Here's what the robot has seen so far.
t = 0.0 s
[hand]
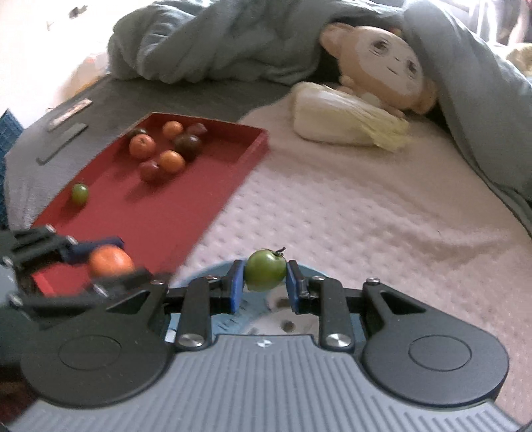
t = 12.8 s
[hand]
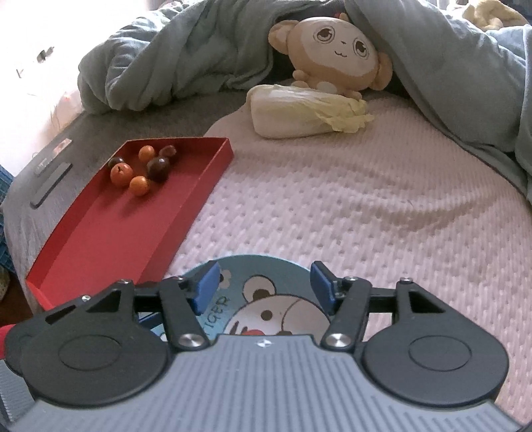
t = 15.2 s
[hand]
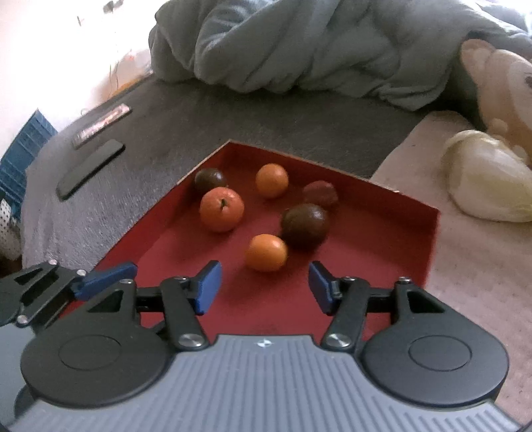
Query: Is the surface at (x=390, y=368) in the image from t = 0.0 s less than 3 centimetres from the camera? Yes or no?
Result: no
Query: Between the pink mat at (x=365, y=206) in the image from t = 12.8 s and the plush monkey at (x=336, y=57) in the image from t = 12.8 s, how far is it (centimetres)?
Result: 26
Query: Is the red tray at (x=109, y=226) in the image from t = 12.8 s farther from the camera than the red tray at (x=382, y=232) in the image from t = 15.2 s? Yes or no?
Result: yes
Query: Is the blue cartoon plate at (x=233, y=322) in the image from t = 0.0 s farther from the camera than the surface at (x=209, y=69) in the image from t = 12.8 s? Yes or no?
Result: no
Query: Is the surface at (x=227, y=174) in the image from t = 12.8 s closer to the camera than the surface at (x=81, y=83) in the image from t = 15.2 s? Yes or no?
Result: yes
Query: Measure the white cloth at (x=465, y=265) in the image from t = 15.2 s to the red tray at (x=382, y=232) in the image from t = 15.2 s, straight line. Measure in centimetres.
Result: 9
